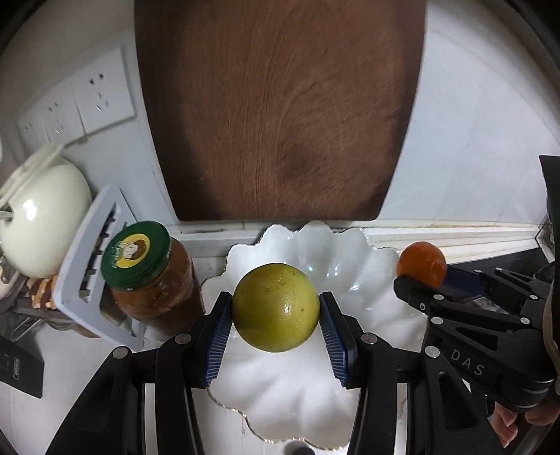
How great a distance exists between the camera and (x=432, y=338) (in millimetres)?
75

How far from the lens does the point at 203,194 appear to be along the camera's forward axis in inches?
9.54

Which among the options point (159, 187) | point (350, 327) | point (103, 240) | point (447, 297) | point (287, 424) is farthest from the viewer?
point (159, 187)

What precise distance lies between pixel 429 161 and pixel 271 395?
0.36m

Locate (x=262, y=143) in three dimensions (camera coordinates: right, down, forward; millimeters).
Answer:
(-17, -82, 204)

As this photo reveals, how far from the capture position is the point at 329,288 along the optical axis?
0.30 meters

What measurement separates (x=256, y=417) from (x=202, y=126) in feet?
0.93

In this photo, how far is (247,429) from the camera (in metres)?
0.17

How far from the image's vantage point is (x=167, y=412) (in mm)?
36

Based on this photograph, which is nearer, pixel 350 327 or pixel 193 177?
pixel 350 327

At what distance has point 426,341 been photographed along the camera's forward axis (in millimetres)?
79

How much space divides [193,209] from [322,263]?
19.4cm

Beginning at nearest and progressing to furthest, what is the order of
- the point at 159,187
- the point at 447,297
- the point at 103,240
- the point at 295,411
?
the point at 447,297 < the point at 295,411 < the point at 103,240 < the point at 159,187

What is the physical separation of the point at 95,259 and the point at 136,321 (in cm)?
10.5

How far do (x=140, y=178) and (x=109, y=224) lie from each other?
0.245ft

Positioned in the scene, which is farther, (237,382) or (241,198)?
(241,198)

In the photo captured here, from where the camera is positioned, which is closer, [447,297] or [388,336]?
[447,297]

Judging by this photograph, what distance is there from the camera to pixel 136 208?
0.28 metres

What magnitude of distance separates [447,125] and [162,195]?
15.72 inches

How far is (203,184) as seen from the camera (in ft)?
0.77

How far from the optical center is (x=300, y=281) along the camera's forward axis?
0.10m

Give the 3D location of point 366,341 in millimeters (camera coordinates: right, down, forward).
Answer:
(32, 41, 68)

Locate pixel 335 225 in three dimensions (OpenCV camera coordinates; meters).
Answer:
(0.083, -0.003, 0.324)
